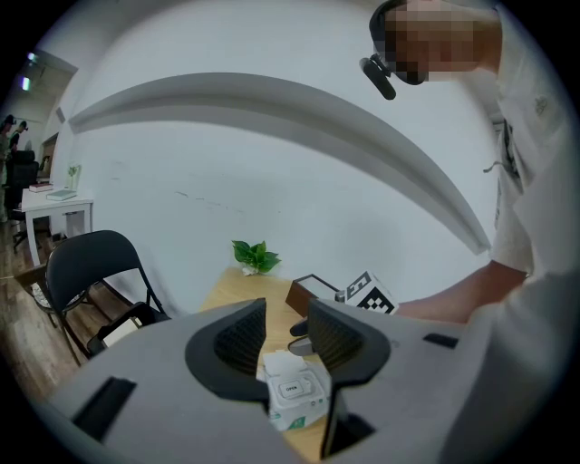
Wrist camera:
Estimate depth: the spot at pixel <230, 137>.
Roughly 497 millimeters
what depth is the spot at pixel <294, 135> at
Roughly 514 millimeters
which one is more distant the spot at pixel <382, 256> or the spot at pixel <362, 176>
The spot at pixel <382, 256>
Tell me the distance from the camera to the spot at pixel <365, 186>.
Roughly 576 millimeters
Length of the straight line joining the spot at pixel <179, 194> and the spot at pixel <294, 135>?
Roughly 589 millimeters
At what distance from the camera does the spot at pixel <179, 194> appear?
Roughly 528 millimeters
